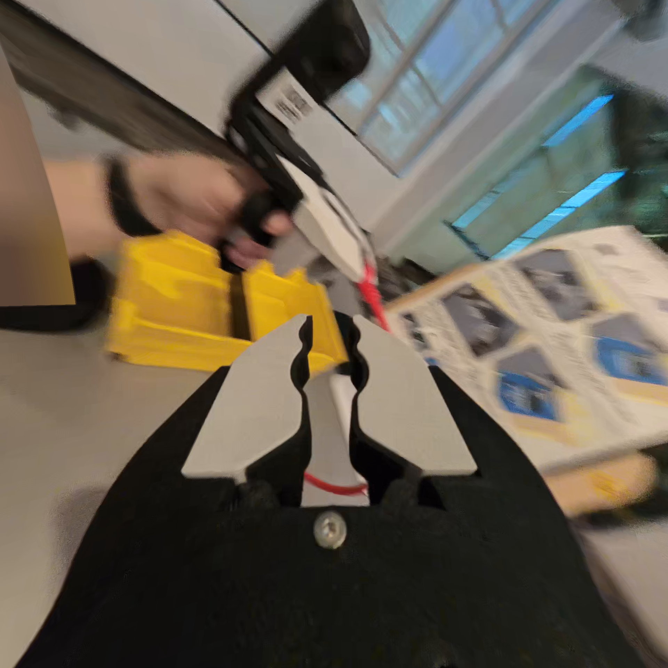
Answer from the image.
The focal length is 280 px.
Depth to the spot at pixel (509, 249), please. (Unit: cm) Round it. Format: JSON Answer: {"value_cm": 497}
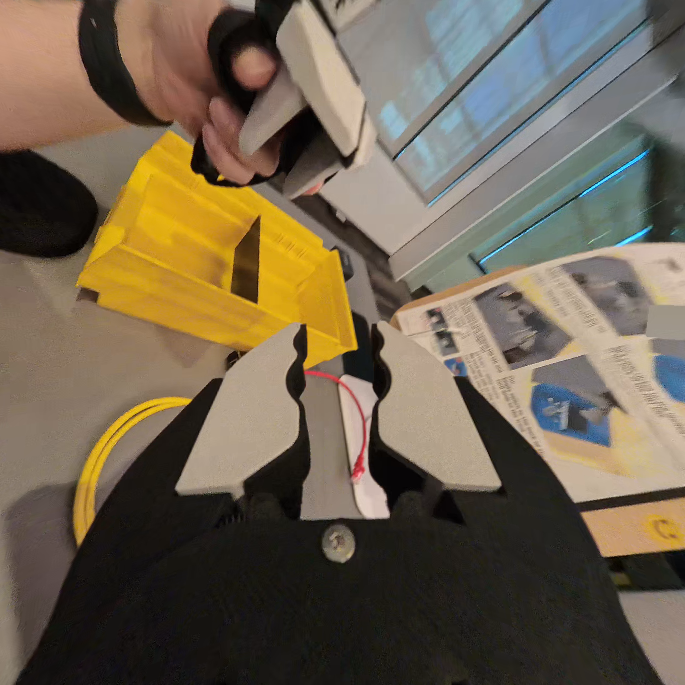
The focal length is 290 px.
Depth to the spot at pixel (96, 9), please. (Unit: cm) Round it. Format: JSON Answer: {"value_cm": 17}
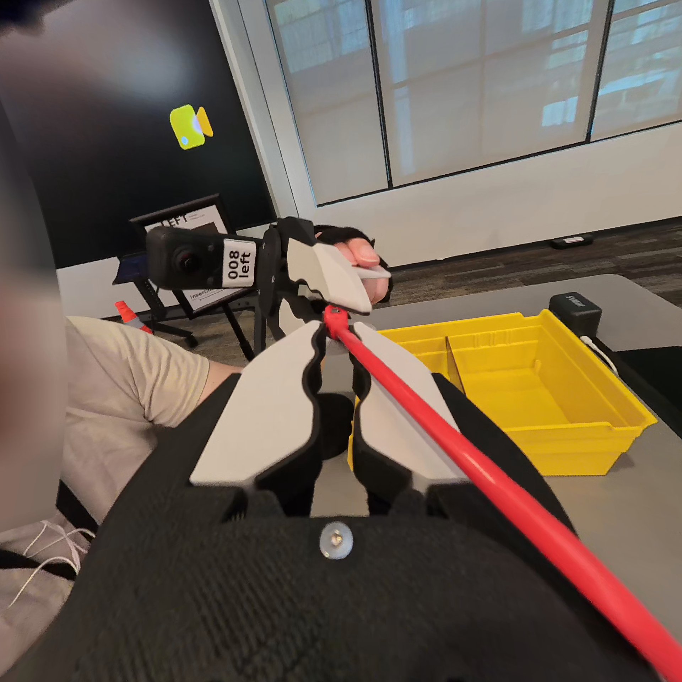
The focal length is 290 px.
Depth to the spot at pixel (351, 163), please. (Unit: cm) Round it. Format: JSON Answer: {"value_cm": 253}
